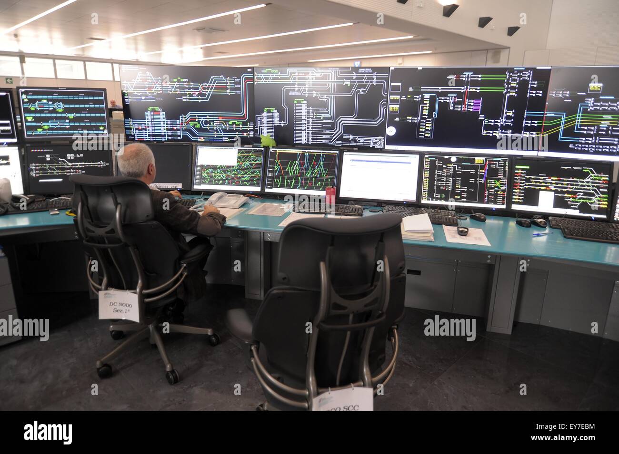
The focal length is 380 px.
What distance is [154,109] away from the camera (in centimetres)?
296

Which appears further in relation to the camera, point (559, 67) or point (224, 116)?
point (224, 116)

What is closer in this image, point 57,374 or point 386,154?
point 57,374

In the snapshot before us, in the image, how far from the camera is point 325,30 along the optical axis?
25.5 ft

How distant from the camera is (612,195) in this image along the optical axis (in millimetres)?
2340

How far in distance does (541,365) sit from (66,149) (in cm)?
349

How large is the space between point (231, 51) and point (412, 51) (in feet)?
17.7

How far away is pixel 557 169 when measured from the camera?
7.89 feet

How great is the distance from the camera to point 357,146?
280cm

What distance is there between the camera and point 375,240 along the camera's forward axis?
1.16m

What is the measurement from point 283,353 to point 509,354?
1725 mm

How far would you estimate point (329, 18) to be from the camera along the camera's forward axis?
668cm

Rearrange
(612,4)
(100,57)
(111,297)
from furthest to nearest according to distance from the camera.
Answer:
1. (100,57)
2. (612,4)
3. (111,297)

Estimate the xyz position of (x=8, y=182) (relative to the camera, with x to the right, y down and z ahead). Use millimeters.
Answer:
(-1971, -293, 2512)

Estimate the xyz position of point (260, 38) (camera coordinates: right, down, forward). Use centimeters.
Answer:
(-118, -452, 916)

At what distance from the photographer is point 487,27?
6473 millimetres

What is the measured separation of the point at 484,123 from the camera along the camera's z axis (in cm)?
254

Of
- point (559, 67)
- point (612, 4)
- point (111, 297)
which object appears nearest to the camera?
point (111, 297)

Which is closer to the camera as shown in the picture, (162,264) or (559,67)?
(162,264)

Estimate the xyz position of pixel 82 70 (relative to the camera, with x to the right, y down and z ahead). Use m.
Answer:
(-7.62, -5.28, 12.88)

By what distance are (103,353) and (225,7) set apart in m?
6.03

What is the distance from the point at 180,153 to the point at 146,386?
172cm

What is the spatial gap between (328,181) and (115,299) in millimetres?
1564
